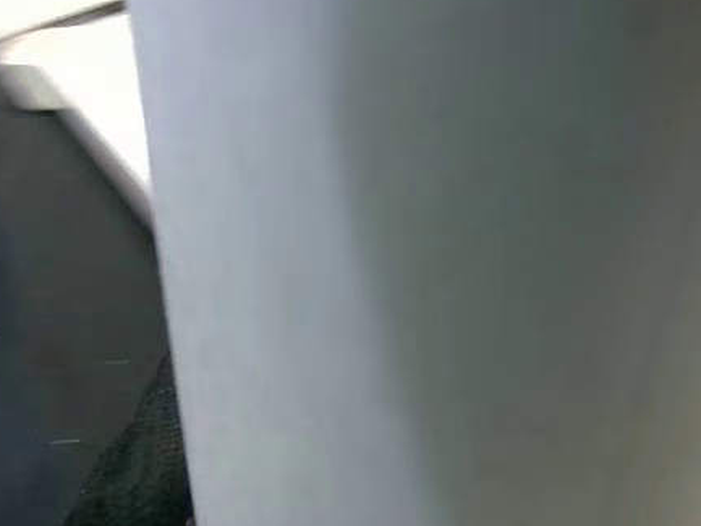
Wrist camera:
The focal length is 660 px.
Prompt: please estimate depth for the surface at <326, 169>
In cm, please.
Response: 4.7 centimeters

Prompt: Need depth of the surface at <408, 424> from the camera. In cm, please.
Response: 5.2 centimeters

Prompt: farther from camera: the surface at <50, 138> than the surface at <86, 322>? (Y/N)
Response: Y

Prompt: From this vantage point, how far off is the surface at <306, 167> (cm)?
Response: 4.8 centimeters

